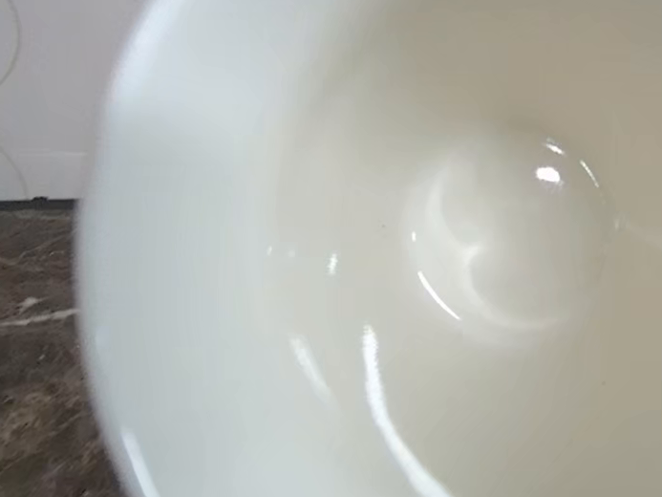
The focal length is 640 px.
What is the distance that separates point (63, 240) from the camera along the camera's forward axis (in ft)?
1.64

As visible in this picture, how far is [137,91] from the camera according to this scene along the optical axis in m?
0.07

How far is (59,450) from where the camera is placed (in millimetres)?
381

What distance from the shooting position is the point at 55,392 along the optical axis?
0.41 m

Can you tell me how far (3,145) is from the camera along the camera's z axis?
1.746 feet

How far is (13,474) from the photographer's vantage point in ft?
1.21

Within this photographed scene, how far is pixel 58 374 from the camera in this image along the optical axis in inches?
16.41
